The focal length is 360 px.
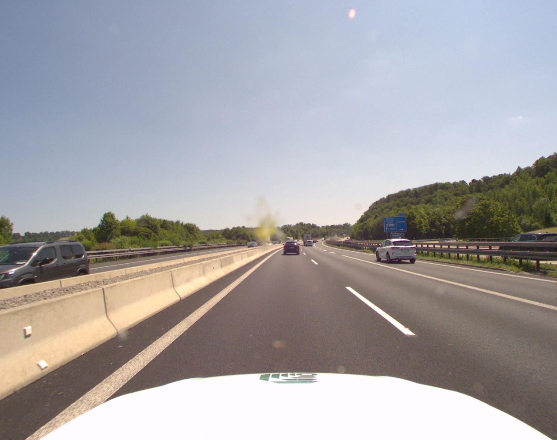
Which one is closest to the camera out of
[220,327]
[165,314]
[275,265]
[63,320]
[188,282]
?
[63,320]

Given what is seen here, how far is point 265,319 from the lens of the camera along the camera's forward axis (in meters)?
6.91

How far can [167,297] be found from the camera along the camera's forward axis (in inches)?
341

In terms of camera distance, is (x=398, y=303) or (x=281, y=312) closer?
(x=281, y=312)

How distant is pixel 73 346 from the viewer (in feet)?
15.4

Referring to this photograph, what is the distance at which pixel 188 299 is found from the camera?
376 inches

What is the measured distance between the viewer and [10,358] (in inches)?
151

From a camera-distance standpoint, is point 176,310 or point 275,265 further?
point 275,265

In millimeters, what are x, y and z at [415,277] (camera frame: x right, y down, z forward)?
(5560, 2348, 14337)

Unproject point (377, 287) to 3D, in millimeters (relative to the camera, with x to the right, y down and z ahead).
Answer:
(3233, 2195, 11538)

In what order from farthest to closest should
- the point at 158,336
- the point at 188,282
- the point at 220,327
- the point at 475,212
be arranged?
the point at 475,212
the point at 188,282
the point at 220,327
the point at 158,336

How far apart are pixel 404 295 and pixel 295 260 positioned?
1892 cm

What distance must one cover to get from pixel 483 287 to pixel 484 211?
5416cm

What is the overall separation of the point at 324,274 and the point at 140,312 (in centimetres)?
1051

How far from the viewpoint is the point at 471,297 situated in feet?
30.2

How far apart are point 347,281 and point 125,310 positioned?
865cm

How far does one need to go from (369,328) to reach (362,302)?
9.01 ft

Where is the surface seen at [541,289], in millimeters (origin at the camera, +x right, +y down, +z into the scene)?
(7934, 2076, 10534)

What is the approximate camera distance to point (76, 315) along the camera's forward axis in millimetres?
5086

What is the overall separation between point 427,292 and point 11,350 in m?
9.49

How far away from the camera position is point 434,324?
6.34 m

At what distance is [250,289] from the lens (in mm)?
11394

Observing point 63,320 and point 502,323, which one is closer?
point 63,320
